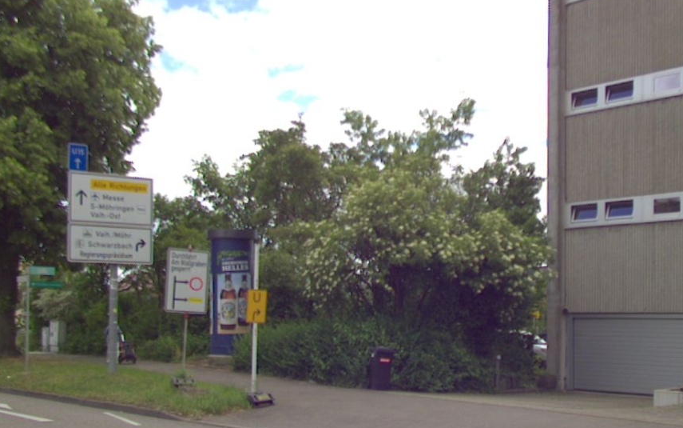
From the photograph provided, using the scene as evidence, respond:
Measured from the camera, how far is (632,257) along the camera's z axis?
21.5m

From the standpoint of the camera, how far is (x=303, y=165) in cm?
2073

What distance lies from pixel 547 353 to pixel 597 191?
6.52m

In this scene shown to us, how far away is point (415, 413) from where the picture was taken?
1331cm

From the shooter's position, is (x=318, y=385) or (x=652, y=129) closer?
(x=318, y=385)

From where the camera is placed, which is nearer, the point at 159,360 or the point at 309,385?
the point at 309,385

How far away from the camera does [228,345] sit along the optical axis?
2468 cm

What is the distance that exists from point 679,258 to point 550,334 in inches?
164

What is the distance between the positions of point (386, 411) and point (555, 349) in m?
10.2

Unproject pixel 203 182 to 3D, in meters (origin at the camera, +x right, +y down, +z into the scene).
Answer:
(-5.49, -1.20, 32.50)

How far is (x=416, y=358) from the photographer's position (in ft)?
59.4

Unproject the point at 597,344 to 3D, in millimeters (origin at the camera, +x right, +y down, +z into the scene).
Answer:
(7285, 3585, 22077)

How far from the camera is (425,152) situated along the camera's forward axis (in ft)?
73.3

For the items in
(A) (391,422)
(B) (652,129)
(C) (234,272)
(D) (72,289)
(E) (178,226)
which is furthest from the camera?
(D) (72,289)

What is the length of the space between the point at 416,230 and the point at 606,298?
22.7 feet

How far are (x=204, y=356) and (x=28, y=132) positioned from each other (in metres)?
8.95

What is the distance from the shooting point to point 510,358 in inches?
898

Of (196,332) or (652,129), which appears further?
(196,332)

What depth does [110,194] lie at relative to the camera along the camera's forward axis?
20.0 metres

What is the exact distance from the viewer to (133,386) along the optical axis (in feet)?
57.8

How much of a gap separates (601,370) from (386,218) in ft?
27.8

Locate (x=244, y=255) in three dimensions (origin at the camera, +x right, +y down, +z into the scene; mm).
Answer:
(-3003, 1279, 25225)

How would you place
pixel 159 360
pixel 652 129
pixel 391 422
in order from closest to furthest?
pixel 391 422, pixel 652 129, pixel 159 360
